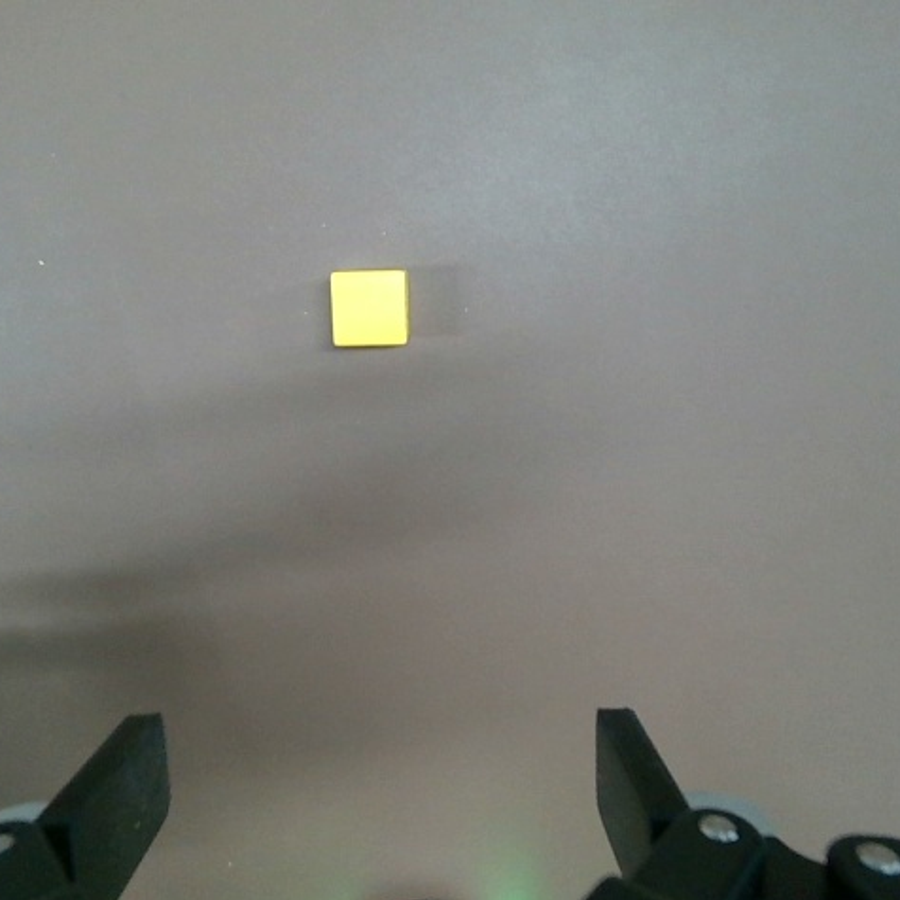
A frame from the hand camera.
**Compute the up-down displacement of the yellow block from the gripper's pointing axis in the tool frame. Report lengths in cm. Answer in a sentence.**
The up/down offset of the yellow block from the tool axis, in the gripper's frame, is 12.8cm up.

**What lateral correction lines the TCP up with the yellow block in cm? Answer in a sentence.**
Lining my fingers up with the yellow block takes a sideways move of 2.7cm left.

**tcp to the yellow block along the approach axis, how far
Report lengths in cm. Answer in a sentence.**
To be level with the yellow block, the gripper must still advance 35.0cm.

